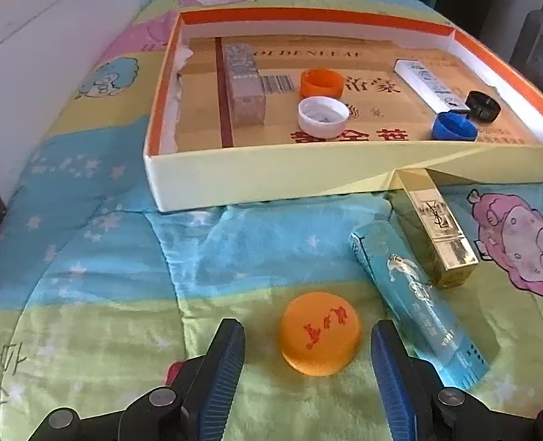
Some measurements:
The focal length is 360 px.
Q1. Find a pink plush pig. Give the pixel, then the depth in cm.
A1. Not found

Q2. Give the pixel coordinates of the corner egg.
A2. No corner egg in view

Q3. Give a pixel on an orange cap, and its distance along the optical axis in cm.
A3. (319,332), 11.8 cm

Q4. Find a gold box and give the pixel.
A4. (438,234)

Q5. Give a pixel on a shallow cardboard tray, and its distance along the optical axis in cm.
A5. (271,183), 16.1 cm

Q6. Give the pixel coordinates of a teal box.
A6. (415,299)

